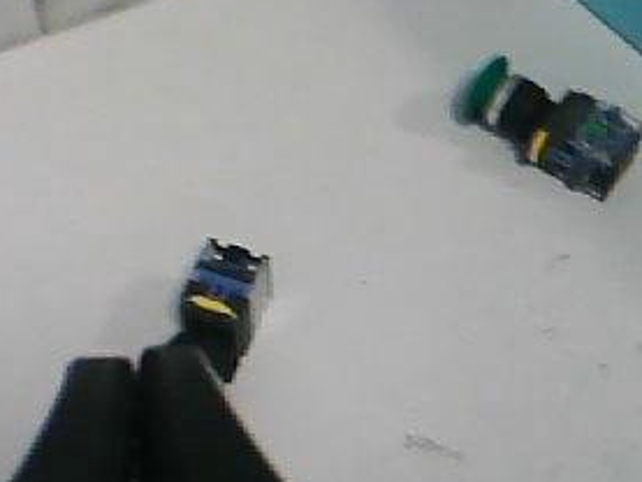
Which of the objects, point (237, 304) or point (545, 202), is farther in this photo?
point (545, 202)

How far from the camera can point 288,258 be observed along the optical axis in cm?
55.3

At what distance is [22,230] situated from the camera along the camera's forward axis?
0.554m

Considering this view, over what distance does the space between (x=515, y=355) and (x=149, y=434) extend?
1.455 feet

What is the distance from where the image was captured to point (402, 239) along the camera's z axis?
1.846ft

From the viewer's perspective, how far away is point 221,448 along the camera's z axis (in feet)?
0.287

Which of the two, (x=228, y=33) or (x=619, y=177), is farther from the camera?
(x=228, y=33)

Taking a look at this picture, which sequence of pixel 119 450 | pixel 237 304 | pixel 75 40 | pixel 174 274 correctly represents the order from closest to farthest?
pixel 119 450, pixel 237 304, pixel 174 274, pixel 75 40

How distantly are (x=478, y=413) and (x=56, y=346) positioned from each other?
7.31 inches

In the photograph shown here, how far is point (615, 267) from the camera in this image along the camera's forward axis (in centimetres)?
55.9

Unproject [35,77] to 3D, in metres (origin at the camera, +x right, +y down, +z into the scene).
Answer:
(-0.157, -0.089, 0.613)

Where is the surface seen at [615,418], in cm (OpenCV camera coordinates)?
(12.0, 7.1, 51.4)

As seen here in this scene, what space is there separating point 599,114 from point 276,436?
22.1cm

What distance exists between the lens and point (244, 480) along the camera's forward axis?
0.272 feet

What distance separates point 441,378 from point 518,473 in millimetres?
49

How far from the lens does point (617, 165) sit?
0.559 meters

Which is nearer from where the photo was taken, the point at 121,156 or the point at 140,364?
the point at 140,364

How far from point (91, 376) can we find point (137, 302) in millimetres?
439

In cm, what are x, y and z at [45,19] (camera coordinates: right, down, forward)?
(-15.4, -12.3, 61.9)

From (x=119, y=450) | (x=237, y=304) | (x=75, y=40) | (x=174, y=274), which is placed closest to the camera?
(x=119, y=450)

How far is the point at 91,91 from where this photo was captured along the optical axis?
60.9 cm

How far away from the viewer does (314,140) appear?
1.957 ft

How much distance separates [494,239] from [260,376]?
0.134 meters
